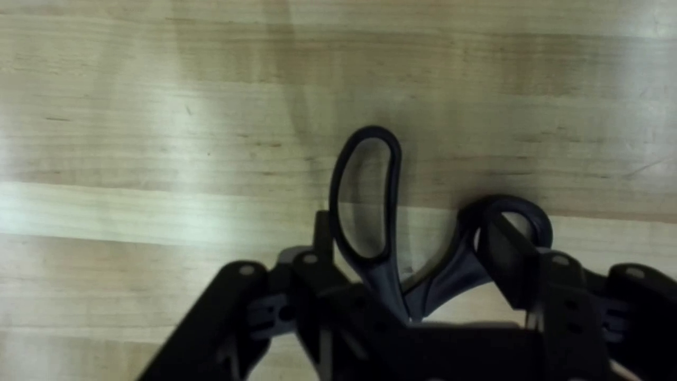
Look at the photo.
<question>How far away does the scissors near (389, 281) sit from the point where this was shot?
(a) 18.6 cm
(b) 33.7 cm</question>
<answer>a</answer>
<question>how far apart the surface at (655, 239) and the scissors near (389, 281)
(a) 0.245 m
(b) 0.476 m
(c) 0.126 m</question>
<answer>c</answer>
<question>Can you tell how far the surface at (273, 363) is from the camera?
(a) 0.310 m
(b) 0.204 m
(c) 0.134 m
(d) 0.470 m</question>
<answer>b</answer>
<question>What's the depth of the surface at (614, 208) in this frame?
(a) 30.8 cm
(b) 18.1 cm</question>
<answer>b</answer>
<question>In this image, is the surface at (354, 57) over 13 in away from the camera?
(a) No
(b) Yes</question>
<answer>a</answer>
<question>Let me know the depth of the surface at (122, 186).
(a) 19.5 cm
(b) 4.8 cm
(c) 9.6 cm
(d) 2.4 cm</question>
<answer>a</answer>
